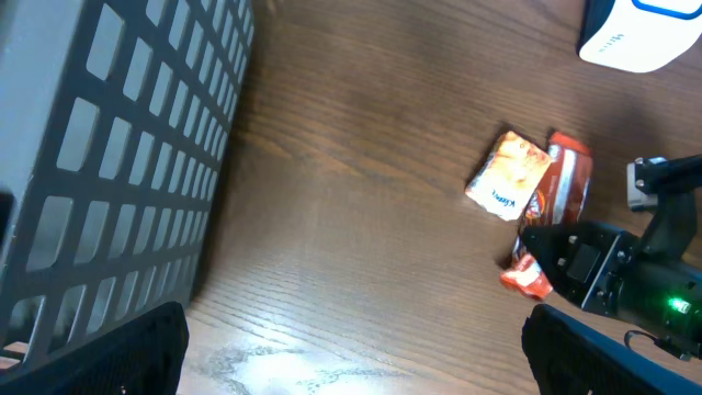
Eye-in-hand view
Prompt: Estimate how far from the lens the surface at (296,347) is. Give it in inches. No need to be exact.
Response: 14

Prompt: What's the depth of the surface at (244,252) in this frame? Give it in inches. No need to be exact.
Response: 14

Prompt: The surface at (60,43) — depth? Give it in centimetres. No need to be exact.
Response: 11

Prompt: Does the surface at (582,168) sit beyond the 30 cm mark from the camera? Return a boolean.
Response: true

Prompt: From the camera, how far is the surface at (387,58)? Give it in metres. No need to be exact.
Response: 0.38

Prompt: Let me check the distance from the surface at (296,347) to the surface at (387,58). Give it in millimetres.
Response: 315

